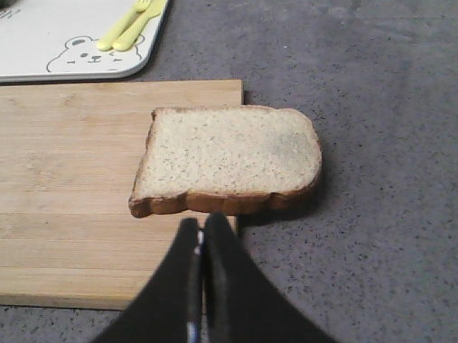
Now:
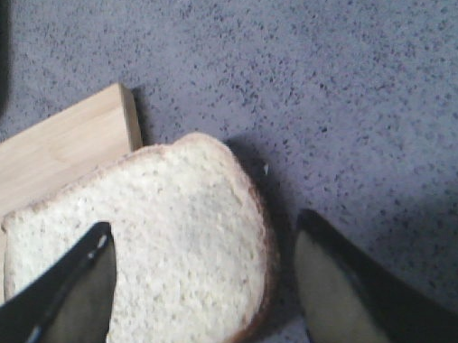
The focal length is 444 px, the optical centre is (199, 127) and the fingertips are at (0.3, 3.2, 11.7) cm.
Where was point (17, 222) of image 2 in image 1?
[164, 113]
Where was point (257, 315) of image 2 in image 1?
[306, 187]
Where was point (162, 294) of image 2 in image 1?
[251, 166]
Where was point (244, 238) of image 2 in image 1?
[308, 158]
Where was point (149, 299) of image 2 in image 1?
[243, 165]
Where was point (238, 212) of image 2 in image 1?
[307, 148]
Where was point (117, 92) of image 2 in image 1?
[240, 83]
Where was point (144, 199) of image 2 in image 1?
[251, 126]
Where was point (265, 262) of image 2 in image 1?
[316, 169]
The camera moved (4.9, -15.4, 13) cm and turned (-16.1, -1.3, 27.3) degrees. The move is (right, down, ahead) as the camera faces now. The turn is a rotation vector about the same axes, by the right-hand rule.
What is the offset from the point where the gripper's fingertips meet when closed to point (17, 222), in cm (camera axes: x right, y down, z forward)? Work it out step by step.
Same point in image 1: (164, 113)
Lens distortion: small
With the camera's turn undone = (164, 113) rotated by (16.1, 1.3, -27.3) degrees = (140, 5)
Disparity in y = 5 - 222 = -217 px
Pixels from centre = 5 - 127 = -122 px
Depth = (focal length * move down - pixels from centre * move ahead) / disparity = (444 * (-15.4) - (-122) * 13) / (-217) = (-6837.6 - (-1586)) / (-217) = -5251.6 / (-217) = 24.2 cm
Right of the camera = (x - centre x) * depth / focal length = (17 - 199) * 24.2 / 444 = -9.9 cm
Down from the camera = (y - centre y) * depth / focal length = (222 - 127) * 24.2 / 444 = 5.2 cm
Offset = (right, down, depth) - fingertips = (-9.9, 5.2, 24.2) - (0.3, 3.2, 11.7) = (-10.2, 2.0, 12.5) cm
Would closing now pinch that exact spot? no
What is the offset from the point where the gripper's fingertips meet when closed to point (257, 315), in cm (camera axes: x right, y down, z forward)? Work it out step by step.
Same point in image 1: (306, 187)
Lens distortion: small
With the camera's turn undone = (306, 187) rotated by (16.1, 1.3, -27.3) degrees = (305, 6)
Disparity in y = 6 - 315 = -309 px
Pixels from centre = 6 - 127 = -121 px
Depth = (focal length * move down - pixels from centre * move ahead) / disparity = (444 * (-15.4) - (-121) * 13) / (-309) = (-6837.6 - (-1573)) / (-309) = -5264.6 / (-309) = 17.0 cm
Right of the camera = (x - centre x) * depth / focal length = (257 - 199) * 17.0 / 444 = 2.2 cm
Down from the camera = (y - centre y) * depth / focal length = (315 - 127) * 17.0 / 444 = 7.2 cm
Offset = (right, down, depth) - fingertips = (2.2, 7.2, 17.0) - (0.3, 3.2, 11.7) = (1.9, 4.0, 5.3) cm
Would closing now pinch that exact spot? no
